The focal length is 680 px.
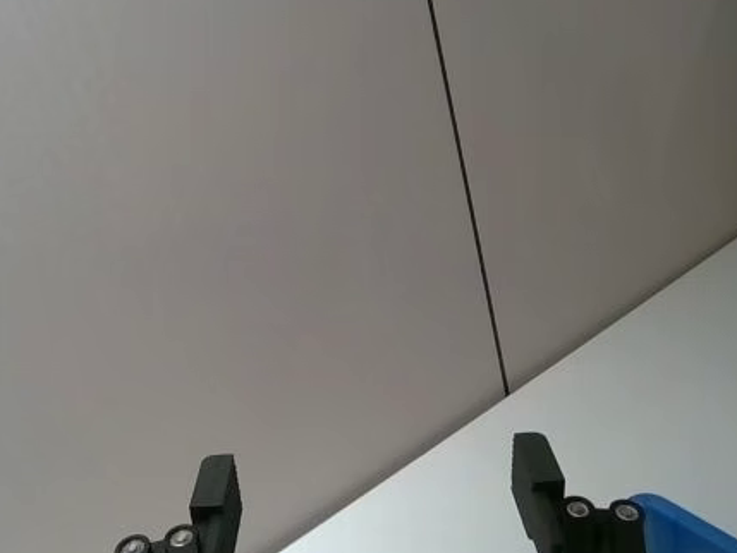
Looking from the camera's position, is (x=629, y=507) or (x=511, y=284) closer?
(x=629, y=507)

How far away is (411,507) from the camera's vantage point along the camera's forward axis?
519 mm

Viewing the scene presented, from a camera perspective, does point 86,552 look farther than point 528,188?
No

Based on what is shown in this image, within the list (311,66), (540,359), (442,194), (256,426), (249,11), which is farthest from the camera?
(540,359)

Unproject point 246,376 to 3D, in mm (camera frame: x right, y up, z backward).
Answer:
(-83, -68, -463)

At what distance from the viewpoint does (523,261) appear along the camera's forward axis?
23.41 inches

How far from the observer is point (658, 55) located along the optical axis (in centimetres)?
62.8

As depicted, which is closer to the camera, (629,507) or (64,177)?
(629,507)

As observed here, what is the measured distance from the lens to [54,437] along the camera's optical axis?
0.397 metres

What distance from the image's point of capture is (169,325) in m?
0.423

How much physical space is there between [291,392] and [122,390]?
120mm

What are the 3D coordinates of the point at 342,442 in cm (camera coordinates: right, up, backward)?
(-2.0, -12.6, -52.4)

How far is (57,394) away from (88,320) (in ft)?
0.152

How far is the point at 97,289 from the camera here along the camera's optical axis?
39.2 cm

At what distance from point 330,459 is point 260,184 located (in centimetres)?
21.9

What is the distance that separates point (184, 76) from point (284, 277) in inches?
5.79

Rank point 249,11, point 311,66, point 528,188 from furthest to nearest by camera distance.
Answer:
point 528,188 > point 311,66 > point 249,11

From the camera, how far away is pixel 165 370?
0.428 m

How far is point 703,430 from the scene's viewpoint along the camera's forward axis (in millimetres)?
527

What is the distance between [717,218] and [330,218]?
497mm

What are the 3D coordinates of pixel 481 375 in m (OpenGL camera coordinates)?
(0.098, -0.085, -0.597)

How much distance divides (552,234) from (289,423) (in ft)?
0.944

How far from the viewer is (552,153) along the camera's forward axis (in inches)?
22.96
